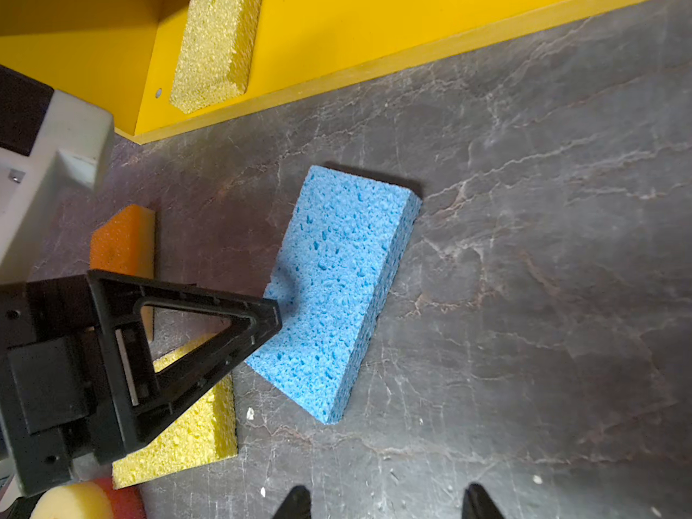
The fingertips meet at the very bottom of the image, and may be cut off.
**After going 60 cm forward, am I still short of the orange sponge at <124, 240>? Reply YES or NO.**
NO.

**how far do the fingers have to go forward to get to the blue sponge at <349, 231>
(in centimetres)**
That'd be 13.1 cm.

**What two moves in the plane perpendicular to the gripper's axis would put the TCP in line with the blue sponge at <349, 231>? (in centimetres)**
The alignment correction needed for the blue sponge at <349, 231> in the tool frame is 1.8 cm to the left and 3.0 cm up.

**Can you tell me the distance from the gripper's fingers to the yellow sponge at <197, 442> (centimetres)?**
I'd put it at 18.1 cm.

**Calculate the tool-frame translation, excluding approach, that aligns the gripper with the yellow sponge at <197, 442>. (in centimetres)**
You'd move 11.6 cm to the left and 8.9 cm down.

